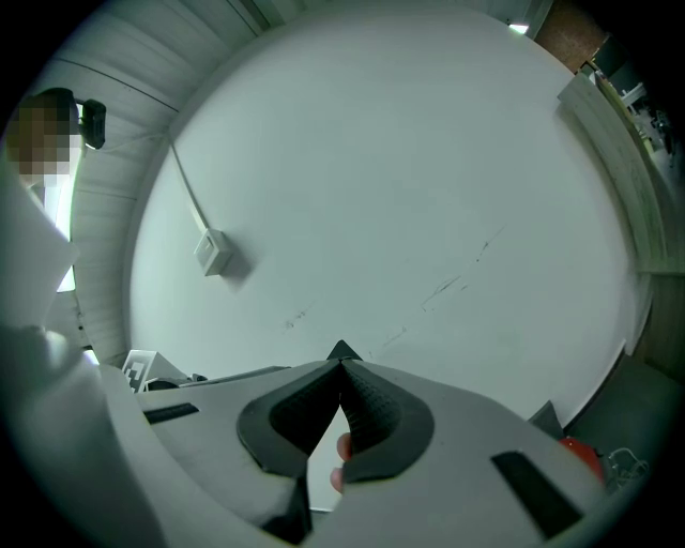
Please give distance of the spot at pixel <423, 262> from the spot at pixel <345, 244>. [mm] It's about 145 mm.
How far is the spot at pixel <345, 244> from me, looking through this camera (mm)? Roughly 298 mm from the viewpoint.
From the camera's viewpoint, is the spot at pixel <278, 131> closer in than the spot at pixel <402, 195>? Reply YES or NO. NO
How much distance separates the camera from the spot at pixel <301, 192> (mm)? The spot at pixel <301, 192> sits about 311 mm away.
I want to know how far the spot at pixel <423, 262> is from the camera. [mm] 268 mm, roughly.
